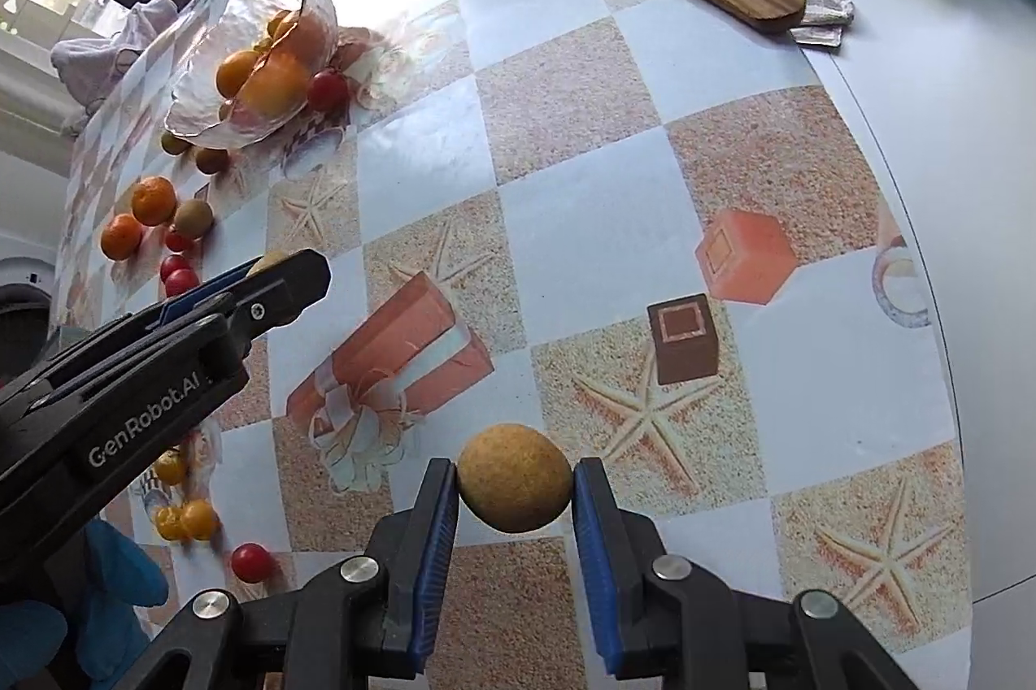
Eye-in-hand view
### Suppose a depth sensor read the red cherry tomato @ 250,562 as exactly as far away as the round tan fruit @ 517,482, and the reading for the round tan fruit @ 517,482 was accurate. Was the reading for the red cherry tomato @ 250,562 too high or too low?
Too low

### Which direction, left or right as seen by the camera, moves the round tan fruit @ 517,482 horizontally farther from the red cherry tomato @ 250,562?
Right

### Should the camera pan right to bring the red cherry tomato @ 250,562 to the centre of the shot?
No

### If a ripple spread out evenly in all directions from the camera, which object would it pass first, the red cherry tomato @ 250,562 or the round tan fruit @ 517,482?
The round tan fruit

